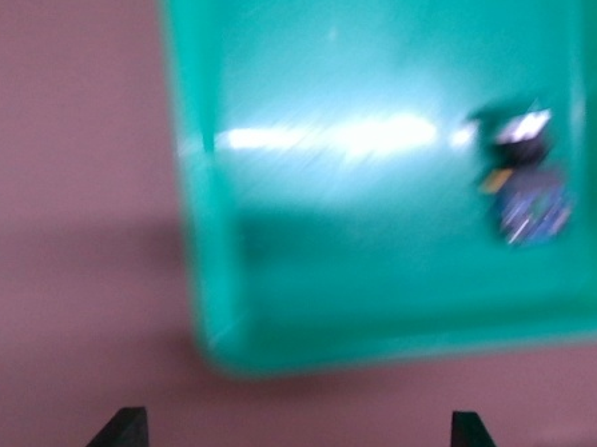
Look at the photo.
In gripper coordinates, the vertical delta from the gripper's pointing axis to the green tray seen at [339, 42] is 6.1 in up.
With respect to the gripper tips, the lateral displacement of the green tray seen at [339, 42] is 0.5 in right.
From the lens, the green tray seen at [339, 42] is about 11.6 in away.
